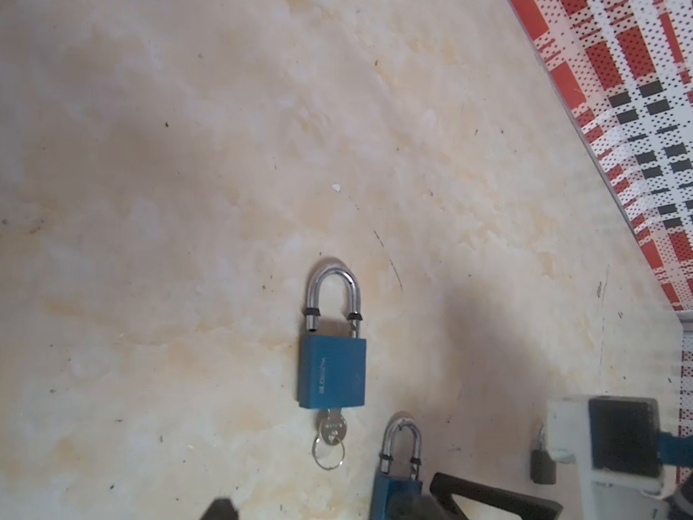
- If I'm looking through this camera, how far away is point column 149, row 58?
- 20.2 centimeters
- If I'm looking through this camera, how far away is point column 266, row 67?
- 24.9 centimeters
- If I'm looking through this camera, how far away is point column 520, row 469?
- 38.3 centimeters
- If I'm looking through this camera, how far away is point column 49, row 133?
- 17.0 centimeters
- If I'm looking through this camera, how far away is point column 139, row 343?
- 18.2 centimeters
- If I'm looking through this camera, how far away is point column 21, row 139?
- 16.3 centimeters
